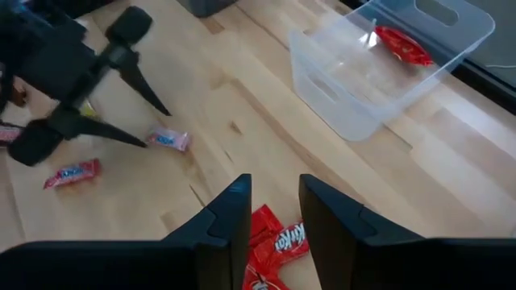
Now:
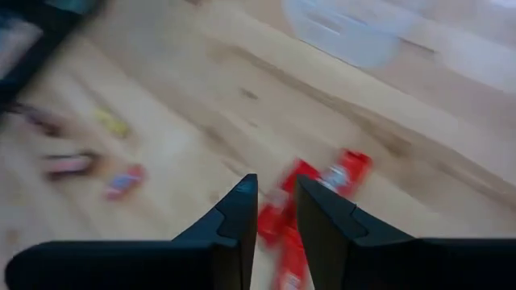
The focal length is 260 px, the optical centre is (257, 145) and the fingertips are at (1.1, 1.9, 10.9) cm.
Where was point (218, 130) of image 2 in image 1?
[193, 152]
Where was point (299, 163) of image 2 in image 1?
[263, 208]
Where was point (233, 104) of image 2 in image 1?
[217, 132]
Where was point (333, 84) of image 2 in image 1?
[316, 145]
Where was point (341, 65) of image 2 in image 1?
[328, 131]
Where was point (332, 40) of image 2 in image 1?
[328, 106]
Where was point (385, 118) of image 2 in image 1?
[354, 191]
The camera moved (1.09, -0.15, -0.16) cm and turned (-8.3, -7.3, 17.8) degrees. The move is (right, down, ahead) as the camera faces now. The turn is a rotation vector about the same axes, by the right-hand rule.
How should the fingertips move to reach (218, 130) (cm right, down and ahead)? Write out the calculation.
In image 1: (193, 152)
Lens distortion: small
Without the rotation = (193, 152) rotated by (8.3, 7.3, -17.8) degrees = (226, 129)
Parallax in x = 226 - 218 = 8 px, too small to triangulate
Estimated depth ≈ 32.3 cm
Right of the camera = (x - centre x) · depth / focal length = (218 - 257) · 32.3 / 260 = -4.8 cm
Down from the camera = (y - centre y) · depth / focal length = (130 - 145) · 32.3 / 260 = -1.9 cm
From the fingertips = (right, down, depth) - fingertips = (-4.8, -1.9, 32.3) - (1.1, 1.9, 10.9) = (-5.9, -3.8, 21.4) cm
Between the fingers? no
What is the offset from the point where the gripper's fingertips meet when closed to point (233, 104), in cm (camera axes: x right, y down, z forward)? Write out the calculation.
In image 1: (217, 132)
Lens distortion: small
Without the rotation = (217, 132) rotated by (8.3, 7.3, -17.8) degrees = (242, 103)
Parallax in x = 242 - 233 = 9 px, too small to triangulate
Estimated depth ≈ 32.7 cm
Right of the camera = (x - centre x) · depth / focal length = (233 - 257) · 32.7 / 260 = -3.0 cm
Down from the camera = (y - centre y) · depth / focal length = (104 - 145) · 32.7 / 260 = -5.2 cm
From the fingertips = (right, down, depth) - fingertips = (-3.0, -5.2, 32.7) - (1.1, 1.9, 10.9) = (-4.1, -7.1, 21.8) cm
Between the fingers? no
